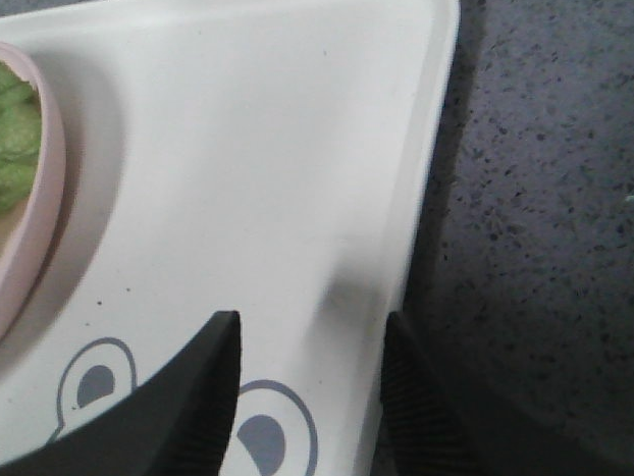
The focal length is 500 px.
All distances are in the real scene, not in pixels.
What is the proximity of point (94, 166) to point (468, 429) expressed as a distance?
0.666 feet

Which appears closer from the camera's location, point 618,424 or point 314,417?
point 618,424

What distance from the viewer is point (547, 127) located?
154mm

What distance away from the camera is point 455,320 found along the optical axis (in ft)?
0.46

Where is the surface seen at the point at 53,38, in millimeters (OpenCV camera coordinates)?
(-146, -111, 280)

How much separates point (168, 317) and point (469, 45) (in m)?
0.14

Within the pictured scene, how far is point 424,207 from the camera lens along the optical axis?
15.7 cm

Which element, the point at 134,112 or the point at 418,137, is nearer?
the point at 418,137

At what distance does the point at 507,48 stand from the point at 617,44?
3.2cm

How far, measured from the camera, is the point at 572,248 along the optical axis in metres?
0.14

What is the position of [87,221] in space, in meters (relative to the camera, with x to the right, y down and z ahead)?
(-0.097, -0.007, 0.213)

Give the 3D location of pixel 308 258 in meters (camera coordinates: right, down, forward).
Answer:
(-0.003, 0.007, 0.166)

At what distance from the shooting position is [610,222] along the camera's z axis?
137 mm

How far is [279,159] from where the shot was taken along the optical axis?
0.19m

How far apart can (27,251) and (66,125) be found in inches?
3.21

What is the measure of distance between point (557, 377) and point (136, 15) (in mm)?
249

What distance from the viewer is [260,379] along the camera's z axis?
6.20 inches

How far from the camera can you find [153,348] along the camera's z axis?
0.586 ft

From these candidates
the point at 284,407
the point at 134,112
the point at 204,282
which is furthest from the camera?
the point at 134,112

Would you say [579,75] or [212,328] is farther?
[579,75]

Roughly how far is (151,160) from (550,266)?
158mm

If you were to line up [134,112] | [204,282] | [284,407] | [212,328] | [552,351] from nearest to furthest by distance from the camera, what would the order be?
1. [212,328]
2. [552,351]
3. [284,407]
4. [204,282]
5. [134,112]

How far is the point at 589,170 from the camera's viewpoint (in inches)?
5.68
